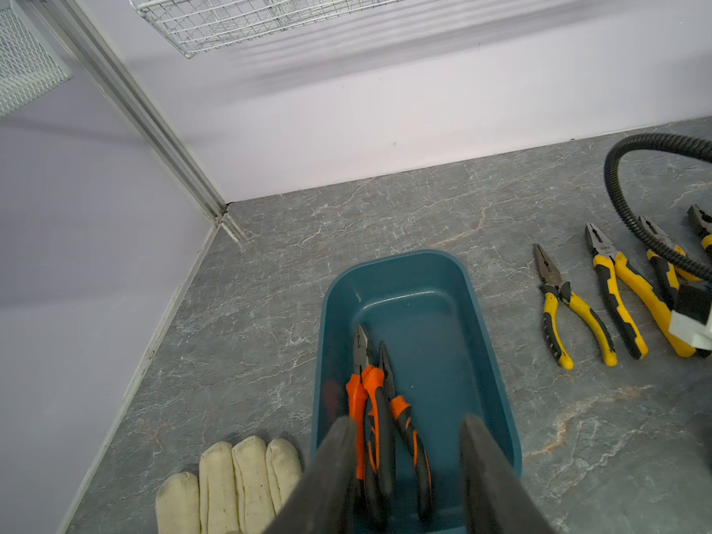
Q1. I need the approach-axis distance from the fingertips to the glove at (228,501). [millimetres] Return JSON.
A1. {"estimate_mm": 94}

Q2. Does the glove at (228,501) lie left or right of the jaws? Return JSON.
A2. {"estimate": "left"}

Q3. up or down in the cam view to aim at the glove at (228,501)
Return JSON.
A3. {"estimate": "down"}

